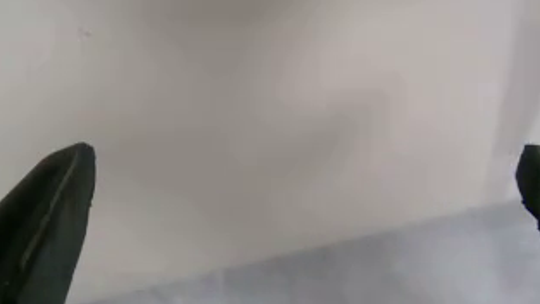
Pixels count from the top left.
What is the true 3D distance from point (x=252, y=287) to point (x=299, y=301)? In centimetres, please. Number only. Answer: 7
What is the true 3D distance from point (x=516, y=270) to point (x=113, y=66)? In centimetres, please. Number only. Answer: 66
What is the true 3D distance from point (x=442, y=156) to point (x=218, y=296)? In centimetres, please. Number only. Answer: 52
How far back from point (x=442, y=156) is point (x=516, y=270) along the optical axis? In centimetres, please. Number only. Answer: 32
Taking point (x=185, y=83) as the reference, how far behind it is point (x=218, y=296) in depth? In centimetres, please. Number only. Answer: 59
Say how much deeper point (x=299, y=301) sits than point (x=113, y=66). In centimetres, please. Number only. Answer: 57
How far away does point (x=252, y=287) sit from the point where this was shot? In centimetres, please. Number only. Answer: 81
